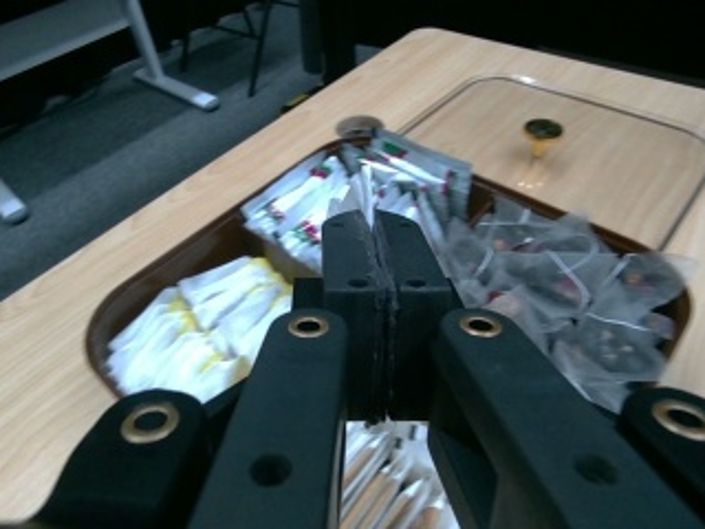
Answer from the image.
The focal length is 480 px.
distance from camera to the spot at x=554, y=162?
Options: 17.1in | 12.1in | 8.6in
17.1in
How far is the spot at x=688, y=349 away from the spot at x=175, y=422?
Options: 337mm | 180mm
337mm
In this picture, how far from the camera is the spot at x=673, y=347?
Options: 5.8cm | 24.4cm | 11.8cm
24.4cm
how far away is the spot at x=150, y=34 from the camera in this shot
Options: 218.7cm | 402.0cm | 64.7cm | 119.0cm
218.7cm
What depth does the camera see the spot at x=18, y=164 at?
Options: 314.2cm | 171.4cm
171.4cm
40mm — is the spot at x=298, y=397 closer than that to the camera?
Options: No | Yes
No
